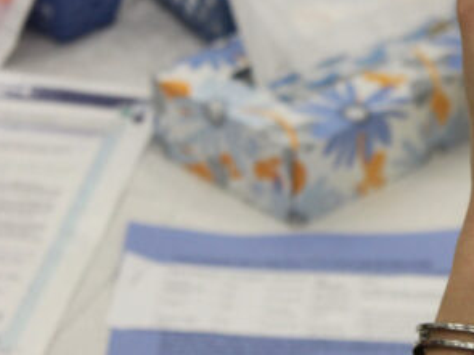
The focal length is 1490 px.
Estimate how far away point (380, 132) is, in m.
1.085
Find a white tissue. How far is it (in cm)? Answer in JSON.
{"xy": [331, 5], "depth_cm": 117.1}
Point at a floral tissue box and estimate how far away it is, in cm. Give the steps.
Position in the image: (315, 121)
Edge pixels: (158, 137), (463, 102)
Size in pixels = sqrt((463 - 158)^2 + (137 - 102)^2) = 307 px
Real size: about 22.3 cm
Distance = focal length * real size / size in pixels = 1490 * 22.3 / 307 = 108.2 cm
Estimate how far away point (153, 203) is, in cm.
109.6
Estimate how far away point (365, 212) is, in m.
1.097
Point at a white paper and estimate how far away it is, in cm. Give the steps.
Position in the image: (270, 302)
Edge pixels: (116, 296), (431, 309)
Size in pixels = sqrt((431 - 116)^2 + (309 - 296)^2) = 315 px
Real size: about 21.4 cm
Distance = focal length * real size / size in pixels = 1490 * 21.4 / 315 = 101.2 cm
